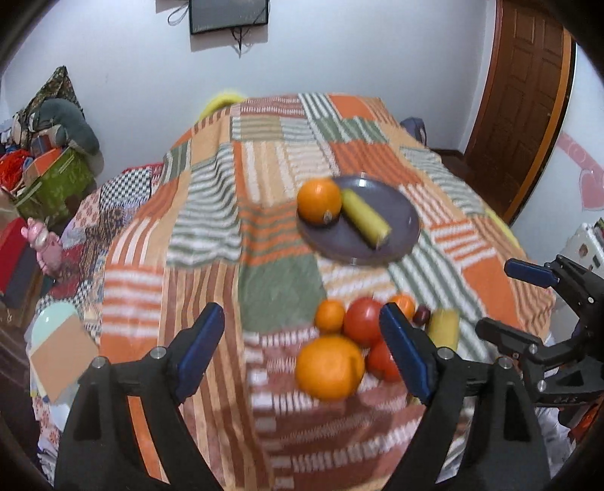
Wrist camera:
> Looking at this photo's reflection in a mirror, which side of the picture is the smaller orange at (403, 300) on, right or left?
left
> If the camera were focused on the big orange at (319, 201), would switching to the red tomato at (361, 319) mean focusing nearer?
yes
